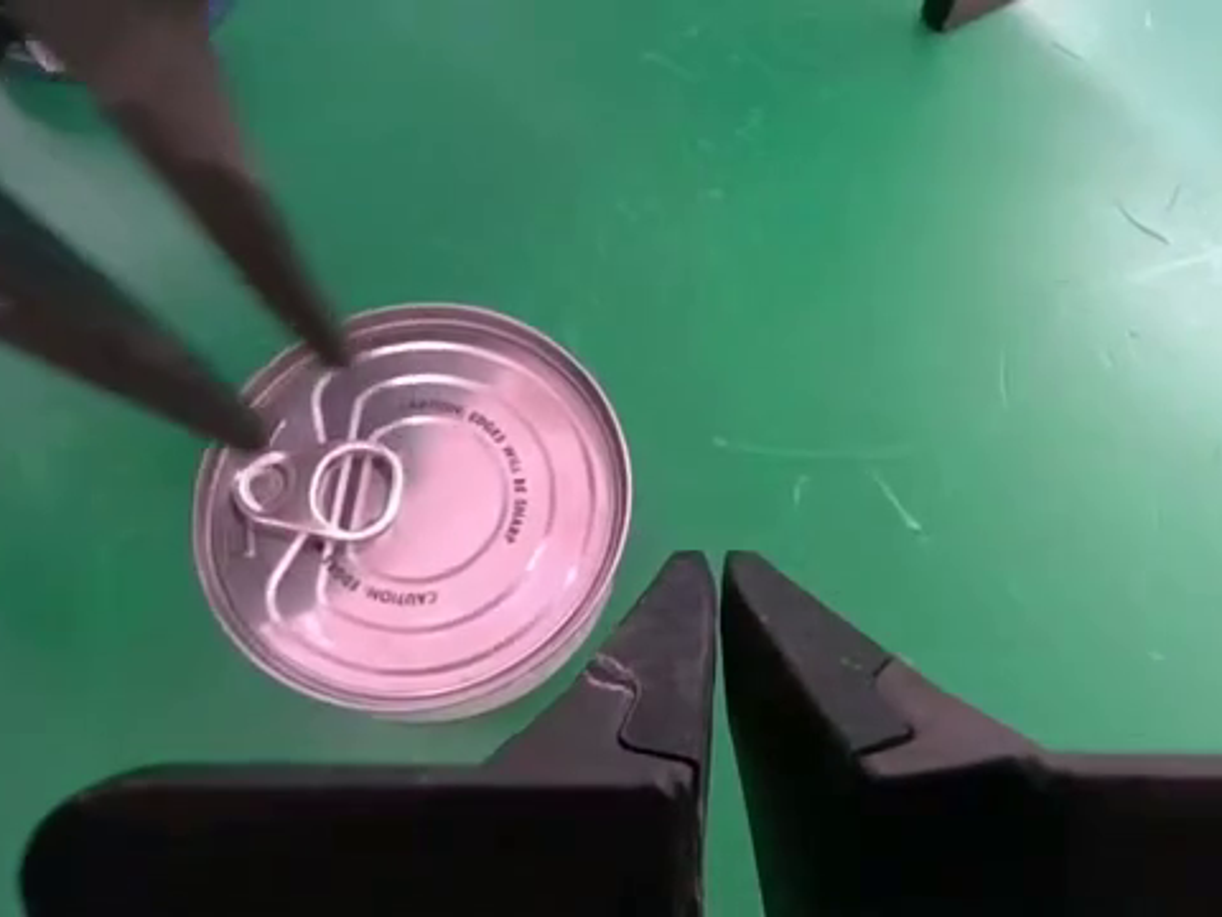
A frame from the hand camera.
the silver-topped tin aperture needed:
8.2 centimeters
